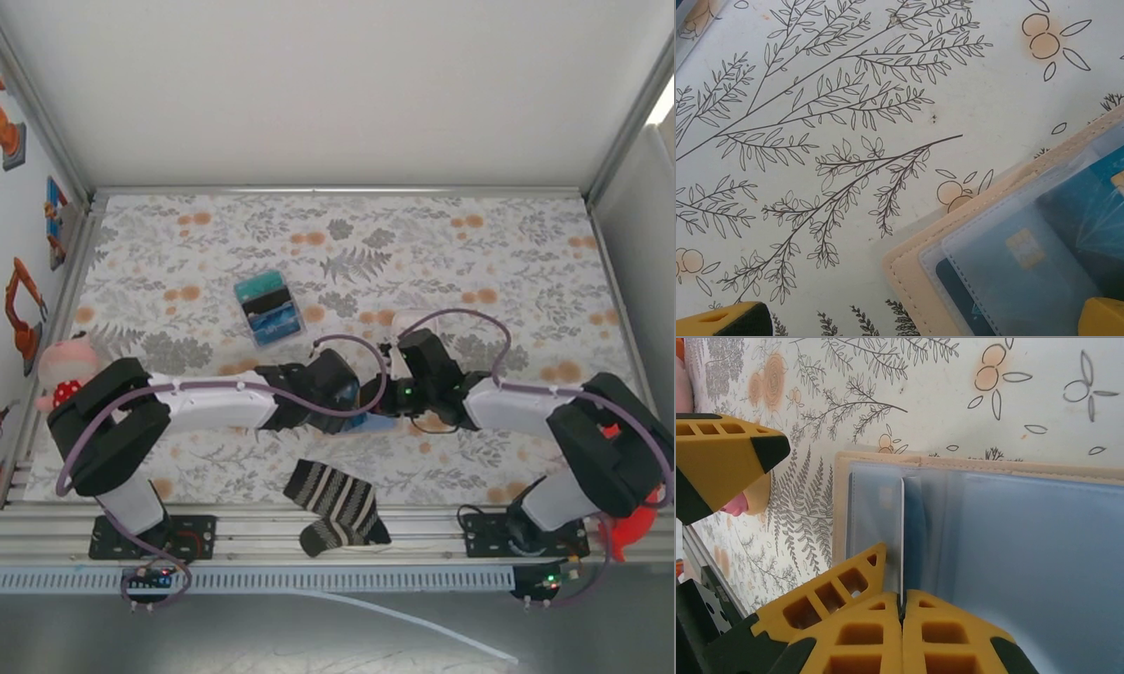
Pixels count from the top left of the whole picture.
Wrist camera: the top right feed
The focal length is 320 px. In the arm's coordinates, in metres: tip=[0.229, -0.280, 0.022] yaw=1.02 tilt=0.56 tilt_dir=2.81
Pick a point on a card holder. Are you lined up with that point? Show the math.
Card holder: pixel (915, 288)
Where the gripper would land: (930, 304)
Gap right in the image ≈ -0.005 m
Gap up in the image ≈ 0.005 m
Image right, in the arm's axes = (cos(yaw), sin(yaw)) = (cos(1.02), sin(1.02)) = (0.523, 0.852)
Image up, in the arm's axes = (-sin(yaw), cos(yaw)) = (-0.852, 0.523)
Move = gap right × image right + gap up × image up = -0.005 × (0.523, 0.852) + 0.005 × (-0.852, 0.523) = (-0.007, -0.002) m
New position = tip + move = (0.229, -0.280) + (-0.007, -0.002) = (0.222, -0.282) m
Length of the move = √((-0.007)² + (-0.002)²) = 0.007 m
Lined up (within 0.02 m)? 0.007 < 0.02, so yes
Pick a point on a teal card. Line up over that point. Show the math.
Teal card: pixel (1121, 221)
Where the gripper would land: (930, 304)
Gap right in the image ≈ 0.056 m
Gap up in the image ≈ 0.026 m
Image right, in the arm's axes = (cos(yaw), sin(yaw)) = (cos(1.02), sin(1.02)) = (0.523, 0.852)
Image up, in the arm's axes = (-sin(yaw), cos(yaw)) = (-0.852, 0.523)
Move = gap right × image right + gap up × image up = 0.056 × (0.523, 0.852) + 0.026 × (-0.852, 0.523) = (0.007, 0.061) m
New position = tip + move = (0.229, -0.280) + (0.007, 0.061) = (0.236, -0.219) m
Length of the move = √(0.007² + 0.061²) = 0.061 m
Already lined up (within 0.02 m)? 0.061 ≥ 0.02, so no
